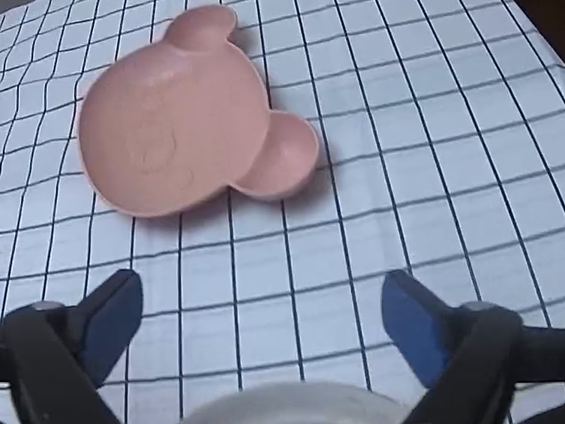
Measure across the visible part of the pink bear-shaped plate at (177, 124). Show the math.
Real size ≈ 15.0 cm
Opposite edges: (100, 195), (263, 85)
Size in pixels = sqrt((263 - 100)^2 + (195 - 85)^2) = 197 px
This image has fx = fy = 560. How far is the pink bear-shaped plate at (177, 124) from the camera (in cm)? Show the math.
Distance = focal length * real size / size in pixels = 560 * 15.0 / 197 = 42.6 cm
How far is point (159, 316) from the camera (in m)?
0.35
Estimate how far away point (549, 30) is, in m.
1.40
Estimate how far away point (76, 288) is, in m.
0.38
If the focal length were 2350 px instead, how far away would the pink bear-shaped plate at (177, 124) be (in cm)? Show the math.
Distance = focal length * real size / size in pixels = 2350 * 15.0 / 197 = 178.9 cm
